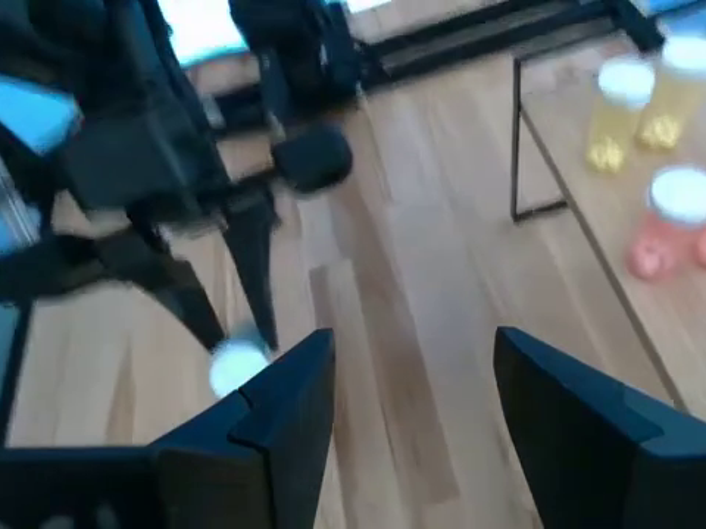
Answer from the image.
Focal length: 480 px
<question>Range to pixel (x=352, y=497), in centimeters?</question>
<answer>36.3</answer>
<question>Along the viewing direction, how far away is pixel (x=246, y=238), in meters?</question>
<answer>0.247</answer>
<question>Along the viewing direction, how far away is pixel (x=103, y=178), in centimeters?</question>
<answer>21.2</answer>
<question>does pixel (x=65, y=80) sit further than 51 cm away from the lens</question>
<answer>no</answer>
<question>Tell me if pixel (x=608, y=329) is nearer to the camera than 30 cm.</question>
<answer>no</answer>
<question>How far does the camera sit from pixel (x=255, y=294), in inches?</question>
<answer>9.9</answer>
